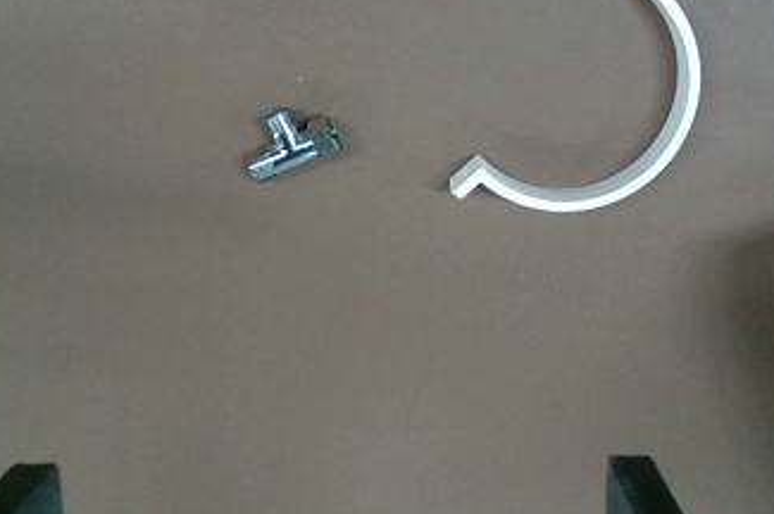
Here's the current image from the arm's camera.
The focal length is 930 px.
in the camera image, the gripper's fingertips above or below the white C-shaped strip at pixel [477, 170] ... below
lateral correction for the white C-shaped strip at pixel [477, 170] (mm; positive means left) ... -59
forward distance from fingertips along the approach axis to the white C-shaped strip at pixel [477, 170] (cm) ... 41.2
